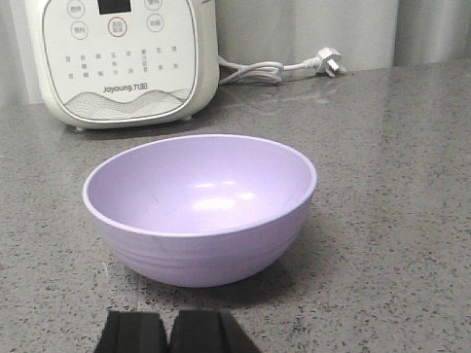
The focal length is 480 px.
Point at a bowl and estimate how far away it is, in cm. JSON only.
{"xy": [201, 209], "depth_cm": 33.2}
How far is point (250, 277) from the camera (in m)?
0.284
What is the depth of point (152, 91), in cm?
48.7
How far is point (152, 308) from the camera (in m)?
0.267
